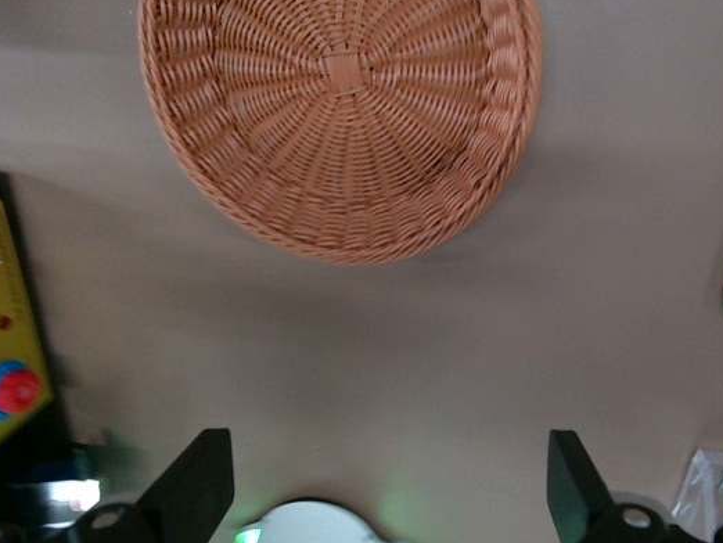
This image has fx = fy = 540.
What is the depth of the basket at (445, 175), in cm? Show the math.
Real span ≈ 29.1 cm
Edge pixels: (148, 94), (539, 94)
Apparent span = 539 − 148 = 391 px
Distance = focal length × real span / apparent span = 540 × 29.1 / 391 = 40.2 cm
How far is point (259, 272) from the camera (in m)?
0.519
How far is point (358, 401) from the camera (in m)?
0.569
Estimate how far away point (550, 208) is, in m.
0.464
